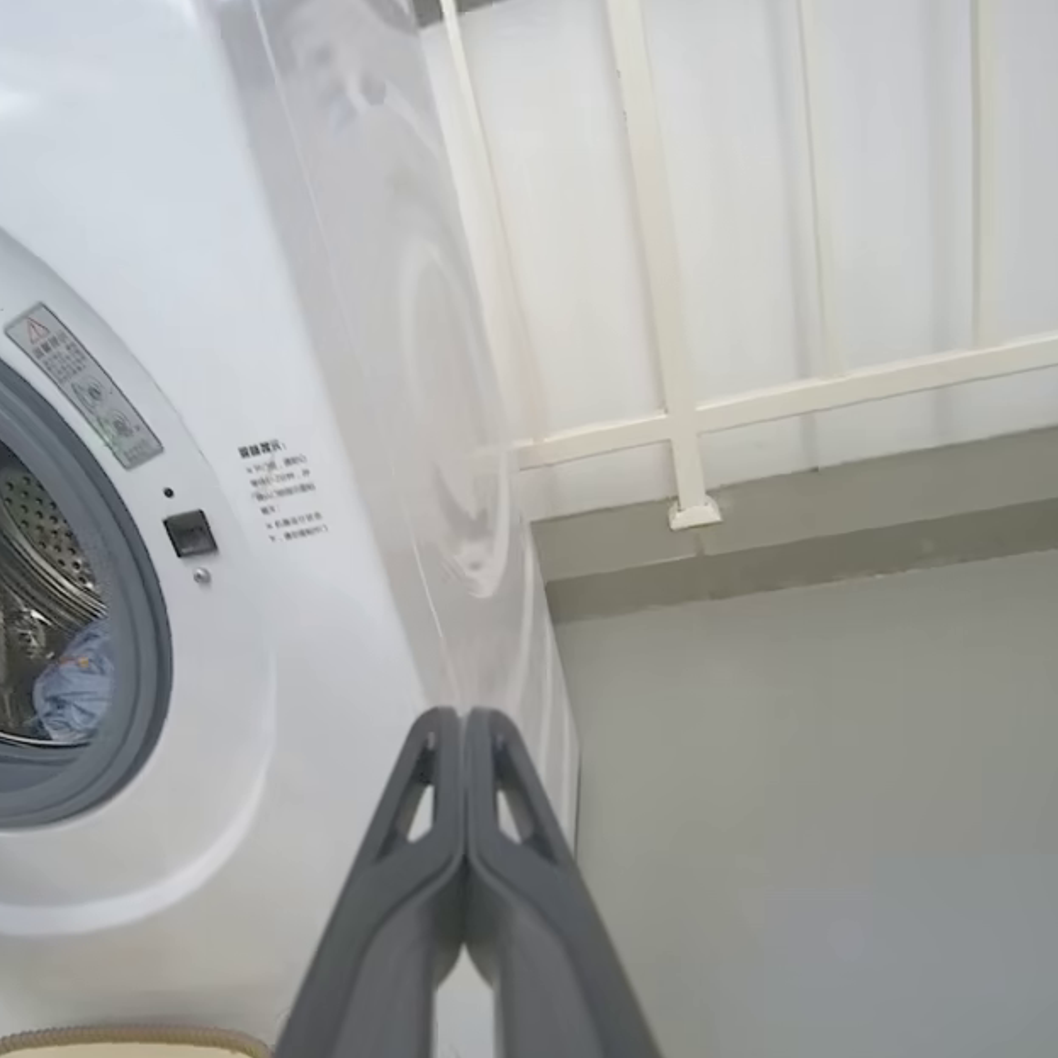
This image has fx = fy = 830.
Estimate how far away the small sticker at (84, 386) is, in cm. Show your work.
Real span ≈ 8.3 cm
Edges: (22, 315), (149, 459)
Span in pixels = √((149 - 22)² + (459 - 315)²) = 192 px
Depth = focal length × real span / span in pixels = 830 × 8.3 / 192 = 35.9 cm
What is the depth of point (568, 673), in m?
1.078
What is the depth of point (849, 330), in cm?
109.1
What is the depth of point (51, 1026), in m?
0.574
